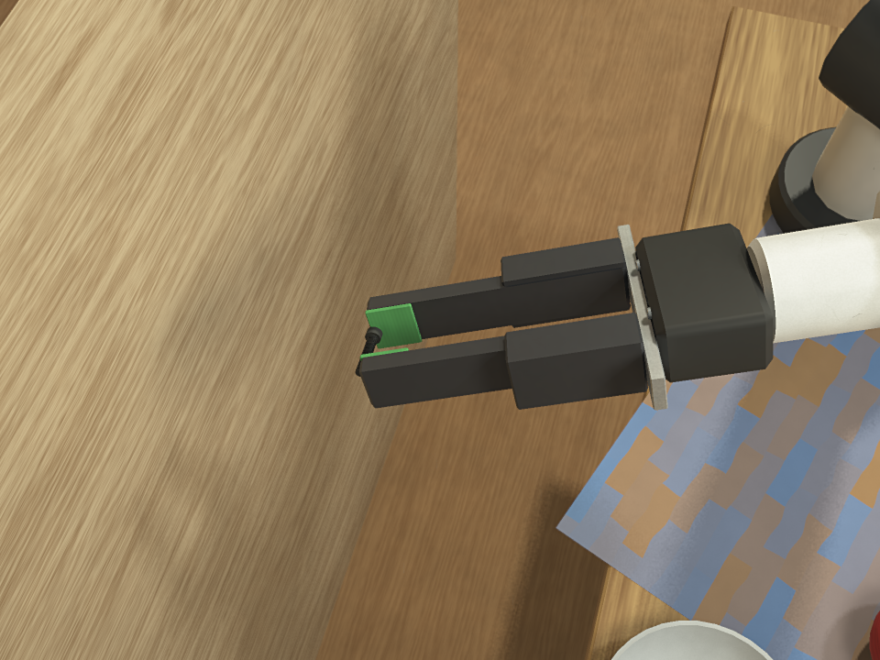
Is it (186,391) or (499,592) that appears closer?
(186,391)

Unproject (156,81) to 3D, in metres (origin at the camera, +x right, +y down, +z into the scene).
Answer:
(-0.141, -0.124, 0.470)

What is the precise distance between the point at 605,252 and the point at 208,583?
0.472 meters

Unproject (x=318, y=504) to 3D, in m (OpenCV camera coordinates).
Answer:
(-0.136, 0.195, 1.056)

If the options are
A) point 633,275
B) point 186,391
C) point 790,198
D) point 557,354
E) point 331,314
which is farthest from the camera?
point 331,314

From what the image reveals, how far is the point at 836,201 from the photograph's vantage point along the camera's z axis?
2.606ft

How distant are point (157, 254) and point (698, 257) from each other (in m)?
0.288

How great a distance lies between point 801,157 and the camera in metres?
0.832

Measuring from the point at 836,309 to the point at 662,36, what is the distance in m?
1.542

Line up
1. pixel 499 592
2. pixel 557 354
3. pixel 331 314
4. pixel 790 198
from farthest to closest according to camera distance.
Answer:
pixel 499 592
pixel 331 314
pixel 790 198
pixel 557 354

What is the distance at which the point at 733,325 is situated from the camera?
1.262 ft

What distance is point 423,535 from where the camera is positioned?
135.5cm

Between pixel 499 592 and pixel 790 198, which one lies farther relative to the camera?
pixel 499 592

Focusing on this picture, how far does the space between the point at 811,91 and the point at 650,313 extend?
62.1cm

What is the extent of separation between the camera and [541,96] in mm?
1740

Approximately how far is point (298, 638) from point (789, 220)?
0.736 meters

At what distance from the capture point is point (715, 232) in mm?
429

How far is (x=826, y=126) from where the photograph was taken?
0.893 metres

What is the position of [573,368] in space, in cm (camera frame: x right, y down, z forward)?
(5.6, 1.6, 39.8)

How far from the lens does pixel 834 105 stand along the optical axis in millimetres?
904

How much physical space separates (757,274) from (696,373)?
5.1cm

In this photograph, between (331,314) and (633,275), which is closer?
(633,275)

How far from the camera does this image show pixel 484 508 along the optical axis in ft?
4.505
